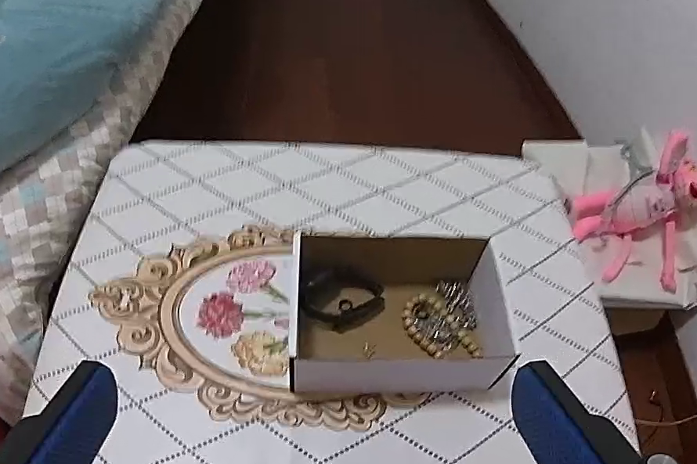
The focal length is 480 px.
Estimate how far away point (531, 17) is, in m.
1.500
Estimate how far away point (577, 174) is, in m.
0.943
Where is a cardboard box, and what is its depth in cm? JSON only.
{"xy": [326, 361], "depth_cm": 33.9}
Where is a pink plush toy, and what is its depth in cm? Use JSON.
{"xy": [669, 191], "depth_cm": 76.1}
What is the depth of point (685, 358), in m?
0.762
